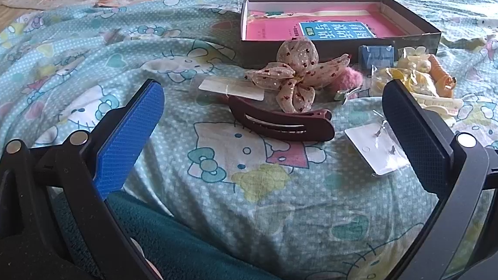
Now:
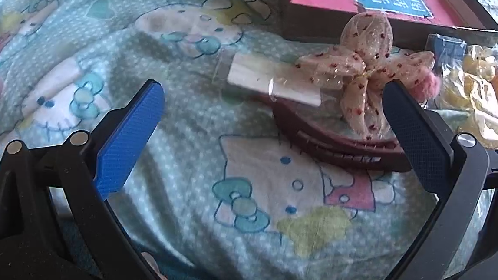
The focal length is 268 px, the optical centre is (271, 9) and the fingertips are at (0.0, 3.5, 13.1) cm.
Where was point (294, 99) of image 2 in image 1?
[244, 96]
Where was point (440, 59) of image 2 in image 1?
[368, 63]
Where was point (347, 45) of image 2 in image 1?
[282, 61]
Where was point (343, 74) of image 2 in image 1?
[276, 77]
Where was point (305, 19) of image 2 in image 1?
[253, 51]
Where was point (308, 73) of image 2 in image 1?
[251, 79]
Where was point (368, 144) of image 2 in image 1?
[292, 116]
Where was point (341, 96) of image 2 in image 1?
[278, 93]
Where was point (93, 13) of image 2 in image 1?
[111, 64]
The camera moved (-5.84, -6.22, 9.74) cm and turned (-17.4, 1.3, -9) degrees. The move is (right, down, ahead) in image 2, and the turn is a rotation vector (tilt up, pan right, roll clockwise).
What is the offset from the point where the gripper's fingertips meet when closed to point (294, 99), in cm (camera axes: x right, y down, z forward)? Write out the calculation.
In image 1: (244, 96)
Lens distortion: small
Corrected for the turn = (244, 96) rotated by (17.4, -1.3, 9) degrees = (233, 7)
Shift in y = 7 - 99 = -92 px
Pixels from centre = 7 - 9 = -2 px
Depth = (focal length * move down - pixels from centre * move ahead) / shift = (268 * (-6.22) - (-2) * 9.74) / (-92) = (-1666.96 - (-19.48)) / (-92) = -1647.48 / (-92) = 17.9 cm
Right of the camera: about 1.6 cm
Down from the camera: about 6.3 cm
From the fingertips = (right, down, depth) - fingertips = (1.6, 6.3, 17.9) - (0.0, 3.5, 13.1) = (1.6, 2.8, 4.8) cm
If I closed now, would that point be between the fingertips? no
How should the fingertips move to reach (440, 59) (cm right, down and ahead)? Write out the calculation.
In image 1: (368, 63)
Lens distortion: too large to triangulate
Estimated depth: about 22.4 cm
Right of the camera: about 16.7 cm
Down from the camera: about 4.9 cm
From the fingertips = (right, down, depth) - fingertips = (16.7, 4.9, 22.4) - (0.0, 3.5, 13.1) = (16.7, 1.4, 9.3) cm
If I closed now, would that point be between the fingertips? no
